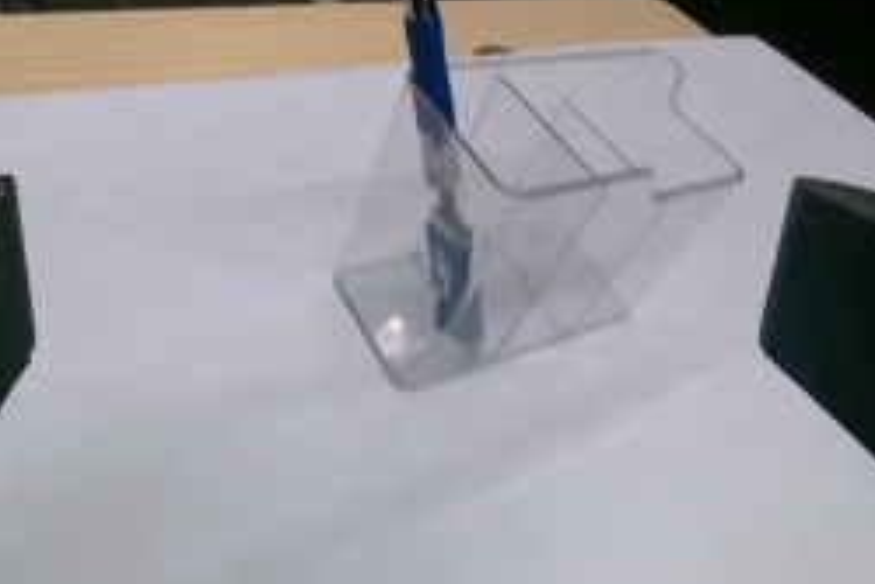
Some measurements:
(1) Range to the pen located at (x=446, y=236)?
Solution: 242 millimetres
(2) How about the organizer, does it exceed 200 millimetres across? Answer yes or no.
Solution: no
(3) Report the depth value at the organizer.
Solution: 244 millimetres
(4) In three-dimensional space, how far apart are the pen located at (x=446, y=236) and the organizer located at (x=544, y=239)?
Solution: 32 millimetres
